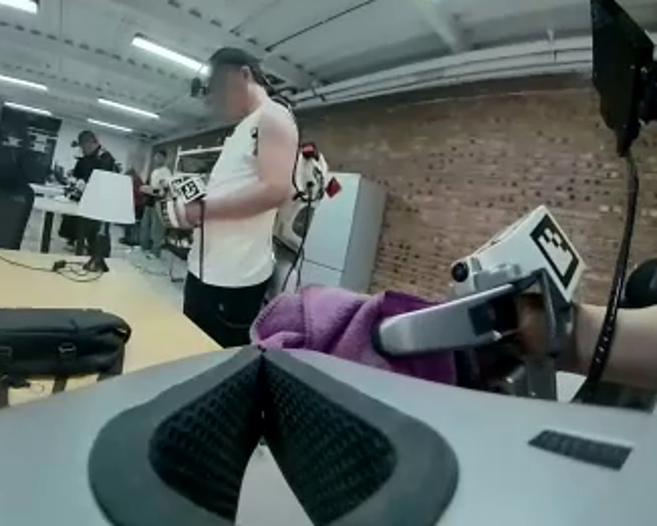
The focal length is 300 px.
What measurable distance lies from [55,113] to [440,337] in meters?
6.519

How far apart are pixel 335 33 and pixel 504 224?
2.321 metres

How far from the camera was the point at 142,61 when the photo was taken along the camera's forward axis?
10.333ft

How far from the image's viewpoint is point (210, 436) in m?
0.083

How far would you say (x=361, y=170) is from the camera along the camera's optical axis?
324.7 centimetres

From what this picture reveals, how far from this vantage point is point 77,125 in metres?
3.993

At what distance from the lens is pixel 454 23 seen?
2.073m

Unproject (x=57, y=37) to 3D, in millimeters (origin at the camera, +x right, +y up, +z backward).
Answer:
(-3484, 2893, -2268)

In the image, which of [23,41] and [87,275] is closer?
[87,275]

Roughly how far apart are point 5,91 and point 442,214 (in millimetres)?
7022

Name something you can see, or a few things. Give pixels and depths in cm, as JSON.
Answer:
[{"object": "backpack", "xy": [27, 341], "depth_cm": 33.4}]

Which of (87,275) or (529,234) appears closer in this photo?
(529,234)

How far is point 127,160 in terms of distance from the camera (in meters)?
4.704

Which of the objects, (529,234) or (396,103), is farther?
(396,103)

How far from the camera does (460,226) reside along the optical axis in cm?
264.0

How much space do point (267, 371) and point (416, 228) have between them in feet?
9.633

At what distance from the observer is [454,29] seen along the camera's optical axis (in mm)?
2083

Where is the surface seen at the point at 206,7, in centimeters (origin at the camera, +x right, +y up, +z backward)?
(-105.8, 240.3, -206.9)
